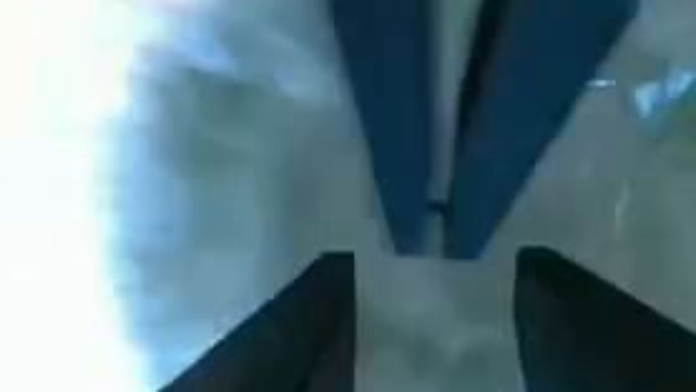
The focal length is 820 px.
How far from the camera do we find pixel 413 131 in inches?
4.02

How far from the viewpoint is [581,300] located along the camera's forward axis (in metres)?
0.087

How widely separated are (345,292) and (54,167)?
0.489ft

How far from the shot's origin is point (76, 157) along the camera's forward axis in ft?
0.707

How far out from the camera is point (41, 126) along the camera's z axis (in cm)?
21.5

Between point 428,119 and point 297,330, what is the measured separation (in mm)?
34

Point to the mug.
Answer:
[674, 174]

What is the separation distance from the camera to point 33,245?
0.222 meters

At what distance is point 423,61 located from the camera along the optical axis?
0.095 metres

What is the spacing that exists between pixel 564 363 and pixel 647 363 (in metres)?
0.016

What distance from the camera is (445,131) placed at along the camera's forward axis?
10.4 centimetres

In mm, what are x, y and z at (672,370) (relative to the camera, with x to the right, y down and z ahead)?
(28, 15, 71)

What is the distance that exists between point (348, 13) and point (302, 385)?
45 millimetres

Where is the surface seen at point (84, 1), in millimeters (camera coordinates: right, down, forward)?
(-67, -50, 207)

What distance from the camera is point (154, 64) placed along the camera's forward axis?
20.8 centimetres
